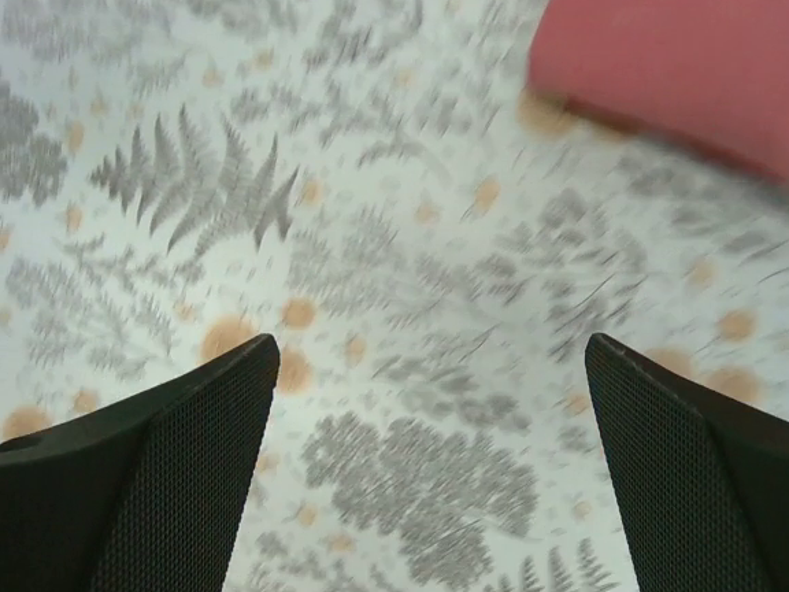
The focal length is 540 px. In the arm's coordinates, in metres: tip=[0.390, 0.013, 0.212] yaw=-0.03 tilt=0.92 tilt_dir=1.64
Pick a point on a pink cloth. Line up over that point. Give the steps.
Pink cloth: pixel (732, 47)
Going straight down, the gripper lands at: (474, 318)
Offset right in the image ≈ 0.147 m
Offset up in the image ≈ 0.152 m
Image right, in the arm's axes = (cos(yaw), sin(yaw)) = (cos(-0.03), sin(-0.03)) = (1.000, -0.030)
Image up, in the arm's axes = (-sin(yaw), cos(yaw)) = (0.030, 1.000)
Move = offset right · image right + offset up · image up = 0.147 · (1.000, -0.030) + 0.152 · (0.030, 1.000) = (0.152, 0.148) m
Target = tip + move = (0.390, 0.013) + (0.152, 0.148) = (0.542, 0.161) m
Distance to move = √(0.152² + 0.148²) = 0.212 m
Lined up to begin with (within 0.02 m)? 0.212 ≥ 0.02, so no
